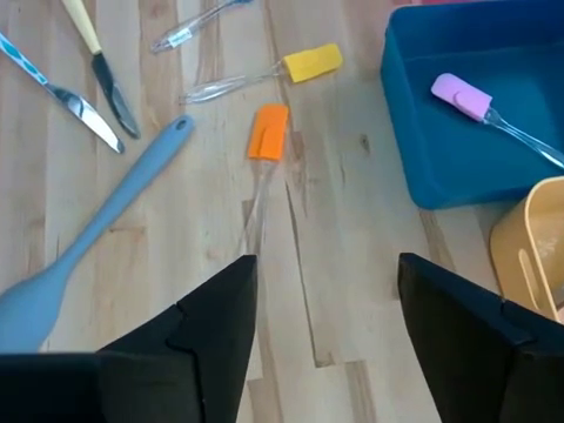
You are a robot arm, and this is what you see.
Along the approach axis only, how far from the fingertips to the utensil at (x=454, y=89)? 31.2 centimeters
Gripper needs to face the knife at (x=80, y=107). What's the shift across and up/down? left by 22.5 centimeters, up by 1.8 centimeters
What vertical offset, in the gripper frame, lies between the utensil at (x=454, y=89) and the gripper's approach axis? up by 3.3 centimeters
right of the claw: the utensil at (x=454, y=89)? yes
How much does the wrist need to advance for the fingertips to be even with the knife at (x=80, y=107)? 28.6 centimeters
